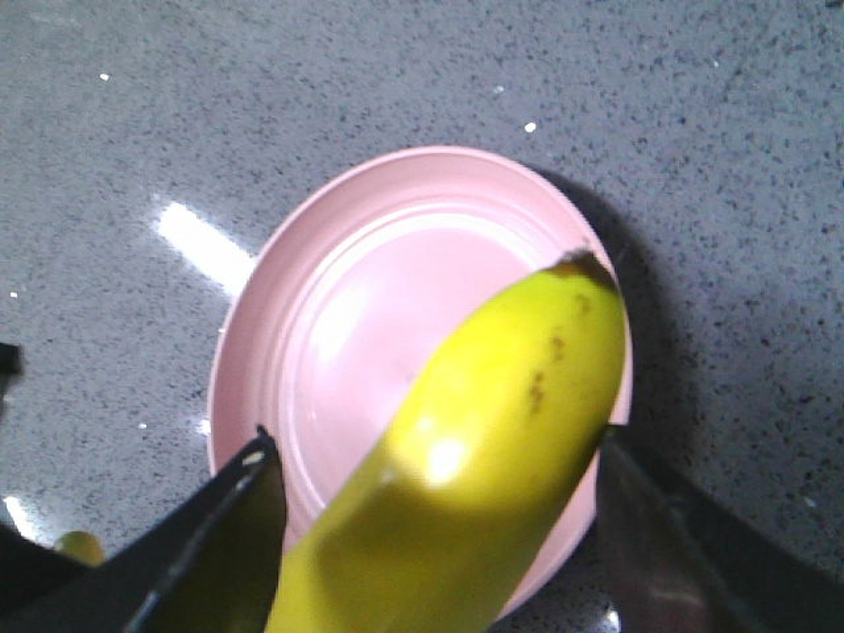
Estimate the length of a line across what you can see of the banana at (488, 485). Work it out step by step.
True size: about 3.4 cm
Opposite edges: (394, 416), (549, 530)
Size in the image = sqrt((549 - 394)^2 + (530 - 416)^2) = 192 px
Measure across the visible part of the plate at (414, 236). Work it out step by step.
True size: about 18.6 cm
Opposite edges: (210, 449), (532, 171)
Size in the image = sqrt((532 - 210)^2 + (449 - 171)^2) = 425 px
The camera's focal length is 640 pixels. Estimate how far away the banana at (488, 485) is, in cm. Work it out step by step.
Depth = focal length * true size / size in the image = 640 * 3.4 / 192 = 11.3 cm
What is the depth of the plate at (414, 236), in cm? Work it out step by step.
Depth = focal length * true size / size in the image = 640 * 18.6 / 425 = 28.0 cm
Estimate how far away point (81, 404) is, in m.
0.400
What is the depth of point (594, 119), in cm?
27.2
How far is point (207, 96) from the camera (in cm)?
42.0
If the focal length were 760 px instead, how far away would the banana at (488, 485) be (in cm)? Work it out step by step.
Depth = focal length * true size / size in the image = 760 * 3.4 / 192 = 13.5 cm
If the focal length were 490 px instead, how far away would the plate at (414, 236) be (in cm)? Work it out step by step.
Depth = focal length * true size / size in the image = 490 * 18.6 / 425 = 21.4 cm
